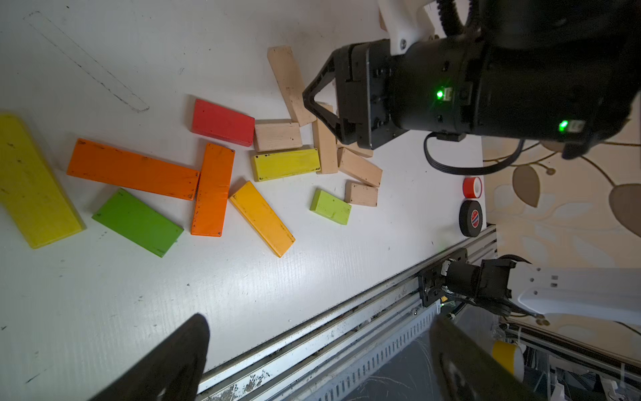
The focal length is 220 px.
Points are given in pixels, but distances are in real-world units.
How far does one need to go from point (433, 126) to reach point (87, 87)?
0.28 m

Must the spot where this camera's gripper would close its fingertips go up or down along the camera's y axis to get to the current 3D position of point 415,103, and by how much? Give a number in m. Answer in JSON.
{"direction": "up", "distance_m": 0.117}

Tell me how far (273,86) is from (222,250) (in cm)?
19.5

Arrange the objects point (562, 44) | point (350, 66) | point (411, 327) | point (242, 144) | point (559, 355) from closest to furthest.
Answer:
point (562, 44), point (350, 66), point (242, 144), point (411, 327), point (559, 355)

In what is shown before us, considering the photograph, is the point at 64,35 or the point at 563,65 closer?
the point at 563,65

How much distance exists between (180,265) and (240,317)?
0.09 metres

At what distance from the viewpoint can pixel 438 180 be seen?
0.49m

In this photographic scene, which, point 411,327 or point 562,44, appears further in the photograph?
point 411,327

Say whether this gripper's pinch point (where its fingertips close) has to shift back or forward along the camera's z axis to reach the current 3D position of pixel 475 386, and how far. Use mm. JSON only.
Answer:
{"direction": "back", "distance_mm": 28}

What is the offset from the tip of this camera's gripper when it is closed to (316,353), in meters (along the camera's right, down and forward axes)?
(-0.004, 0.151, 0.218)

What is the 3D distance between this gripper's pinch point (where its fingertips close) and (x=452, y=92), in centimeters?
15.4

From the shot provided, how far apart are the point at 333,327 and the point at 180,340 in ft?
0.95

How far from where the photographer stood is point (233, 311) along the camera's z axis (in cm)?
25.2

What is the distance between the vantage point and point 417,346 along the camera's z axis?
1.441ft

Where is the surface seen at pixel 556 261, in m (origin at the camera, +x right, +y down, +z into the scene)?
(0.618, 0.149, 0.580)

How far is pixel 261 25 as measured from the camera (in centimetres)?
27.2

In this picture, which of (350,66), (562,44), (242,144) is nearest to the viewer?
(562,44)

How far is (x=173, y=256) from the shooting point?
0.723 ft

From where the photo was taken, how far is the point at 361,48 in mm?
158

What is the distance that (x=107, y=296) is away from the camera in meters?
0.19

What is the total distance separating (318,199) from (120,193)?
203mm

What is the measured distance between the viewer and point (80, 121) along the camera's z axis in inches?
7.28

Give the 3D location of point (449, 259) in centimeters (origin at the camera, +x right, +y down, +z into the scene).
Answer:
(28.9, 12.3, 49.4)

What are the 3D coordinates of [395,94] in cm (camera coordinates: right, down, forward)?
(5.8, -7.5, 17.1)

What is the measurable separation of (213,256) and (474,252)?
63.8 cm

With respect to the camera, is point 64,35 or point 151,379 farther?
point 64,35

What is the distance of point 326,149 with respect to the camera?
31.1cm
